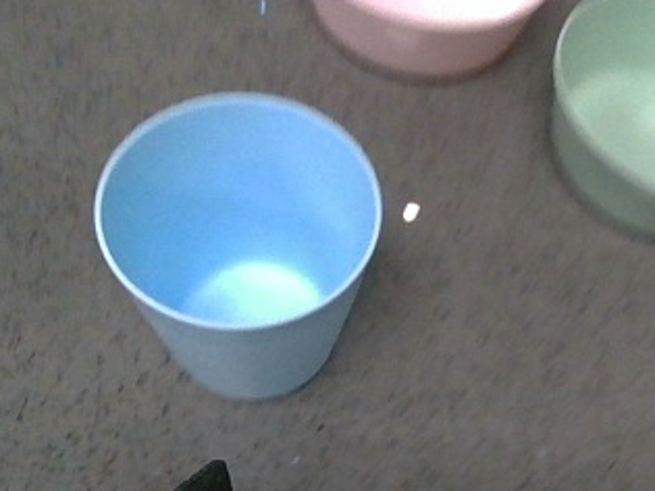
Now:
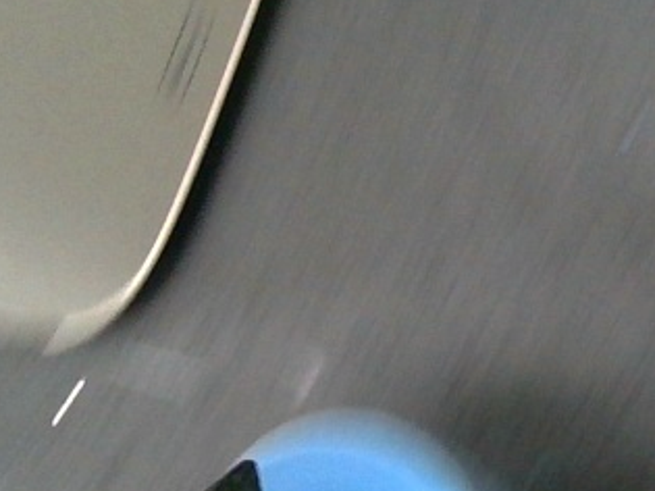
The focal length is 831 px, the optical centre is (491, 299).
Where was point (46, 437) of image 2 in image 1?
out of view
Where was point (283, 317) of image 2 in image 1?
out of view
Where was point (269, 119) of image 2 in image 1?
out of view
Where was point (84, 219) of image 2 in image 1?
out of view
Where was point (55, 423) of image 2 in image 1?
out of view
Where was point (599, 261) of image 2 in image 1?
out of view
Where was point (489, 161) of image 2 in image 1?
out of view
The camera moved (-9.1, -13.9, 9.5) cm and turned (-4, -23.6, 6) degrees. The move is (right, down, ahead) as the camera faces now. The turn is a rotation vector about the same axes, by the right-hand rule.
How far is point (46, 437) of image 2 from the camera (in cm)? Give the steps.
Match in image 1: out of view, so can't triangulate
Depth by eye ≈ 33.1 cm
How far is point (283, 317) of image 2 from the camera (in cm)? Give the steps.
Match in image 1: out of view, so can't triangulate
Depth by eye ≈ 32.9 cm
